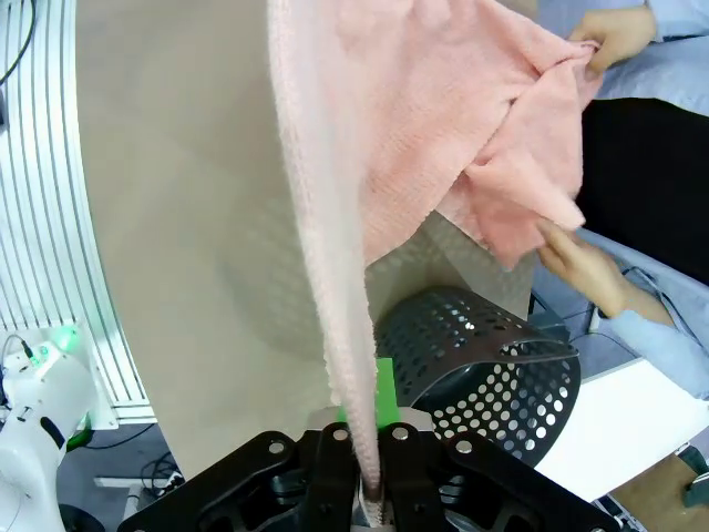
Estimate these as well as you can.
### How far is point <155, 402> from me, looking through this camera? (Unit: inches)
20.3 inches.

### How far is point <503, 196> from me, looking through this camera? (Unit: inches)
17.8 inches.

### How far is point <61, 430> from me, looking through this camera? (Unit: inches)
19.0 inches.

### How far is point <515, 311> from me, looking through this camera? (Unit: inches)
23.3 inches.

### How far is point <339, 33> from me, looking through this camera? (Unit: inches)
15.3 inches.

